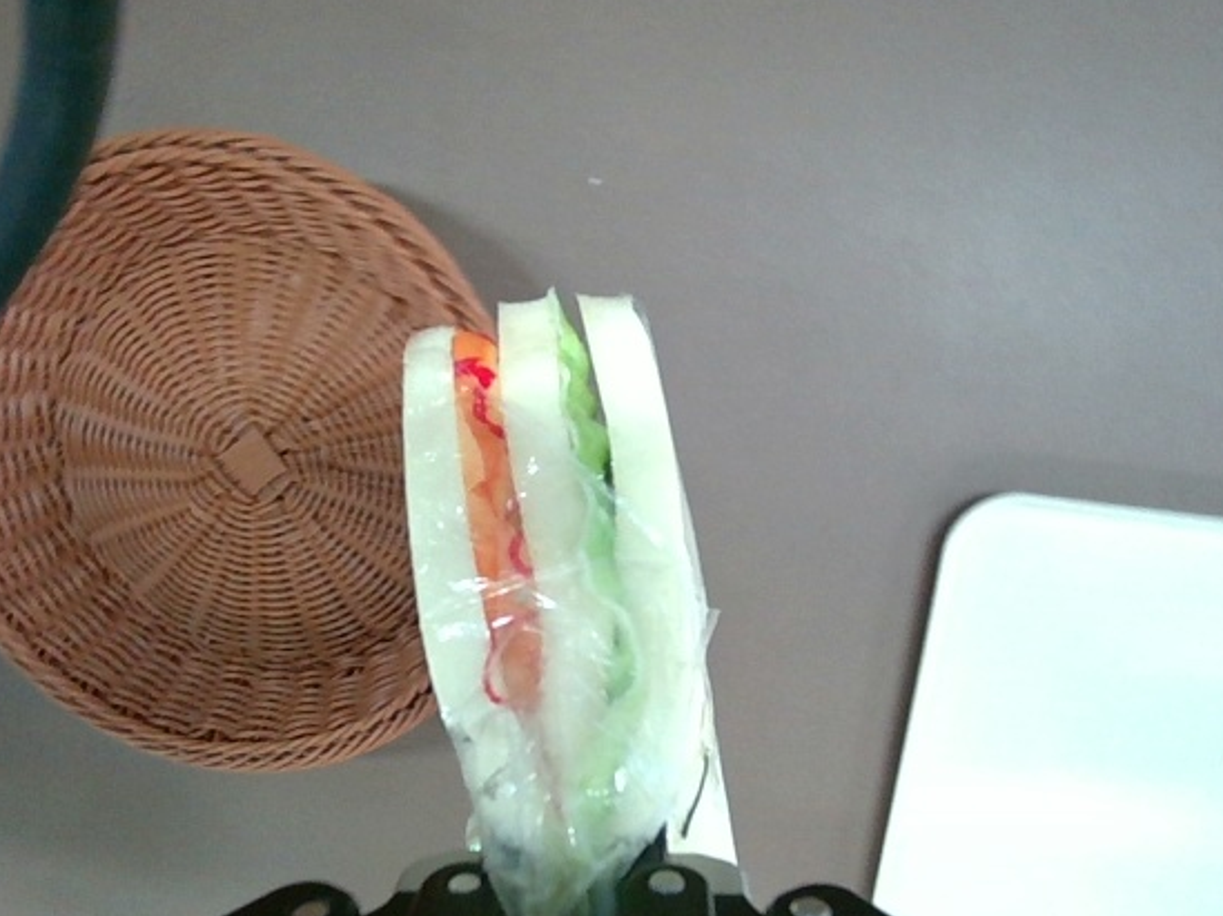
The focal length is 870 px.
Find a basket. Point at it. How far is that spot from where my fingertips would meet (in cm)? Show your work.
Where the fingertips would meet: at (592, 812), depth: about 16.3 cm
Basket: at (172, 529), depth: about 43.6 cm
Ahead = object depth - fingertip depth = 43.6 - 16.3 = 27.3 cm
Right of the fingertips: about -23.3 cm
Down from the fingertips: about -5.5 cm
Total distance = sqrt(ahead^2 + right^2 + down^2) = sqrt(27.3^2 + (-23.3)^2 + (-5.5)^2) = 36.3 cm
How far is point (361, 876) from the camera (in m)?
0.493
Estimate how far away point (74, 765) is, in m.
0.489
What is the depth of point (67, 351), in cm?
42.6
